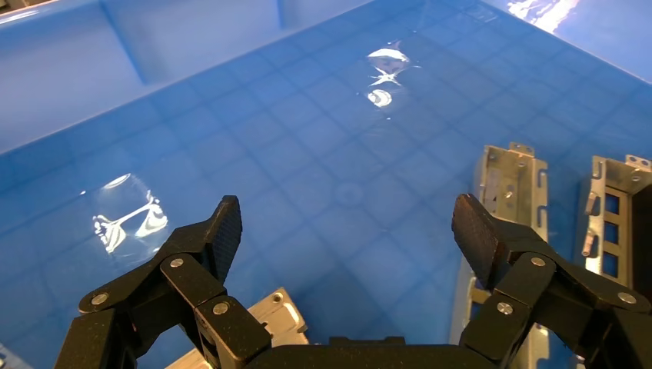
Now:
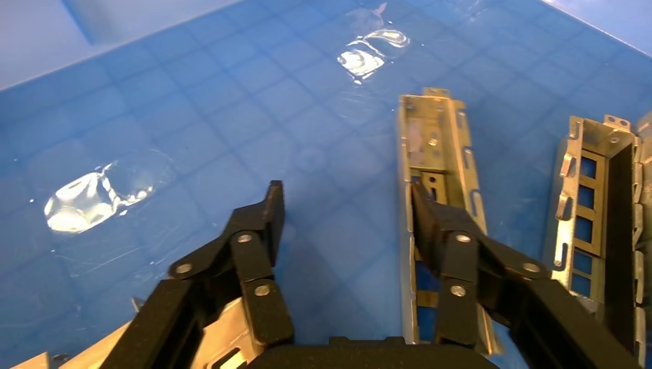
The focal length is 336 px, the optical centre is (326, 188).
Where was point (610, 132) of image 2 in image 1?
[631, 171]
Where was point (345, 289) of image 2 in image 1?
[384, 318]
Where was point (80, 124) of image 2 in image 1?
[136, 159]
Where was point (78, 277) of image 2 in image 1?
hidden
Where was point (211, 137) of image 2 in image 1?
[255, 171]
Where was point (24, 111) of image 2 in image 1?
[87, 146]
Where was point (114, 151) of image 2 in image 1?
[167, 183]
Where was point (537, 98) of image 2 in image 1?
[558, 135]
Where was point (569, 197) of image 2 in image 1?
[595, 235]
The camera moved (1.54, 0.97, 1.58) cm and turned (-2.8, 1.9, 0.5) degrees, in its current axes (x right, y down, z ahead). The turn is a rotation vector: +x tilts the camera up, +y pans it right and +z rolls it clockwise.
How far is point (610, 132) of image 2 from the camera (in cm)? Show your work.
In image 1: (631, 171)
Lens distortion: small
Without the rotation = (631, 171) rotated by (2.8, -1.9, -0.5) degrees = (612, 153)
Parallax in y = 153 − 132 = 21 px
Pixels from centre = 153 − 188 = -35 px
Depth = (focal length × move down − pixels from centre × move ahead) / parallax = (336 × 0.97 − (-35) × 1.58) / 21 = (325.92 − (-55.3)) / 21 = 381.22 / 21 = 18.2 cm
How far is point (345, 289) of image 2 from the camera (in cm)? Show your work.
In image 1: (384, 318)
Lens distortion: small
Without the rotation = (384, 318) rotated by (2.8, -1.9, -0.5) degrees = (373, 298)
Parallax in x = 373 − 345 = 28 px
Pixels from centre = 373 − 326 = 47 px
Depth = (focal length × move right − pixels from centre × move ahead) / parallax = (336 × 1.54 − 47 × 1.58) / 28 = (517.44 − 74.26) / 28 = 443.18 / 28 = 15.8 cm
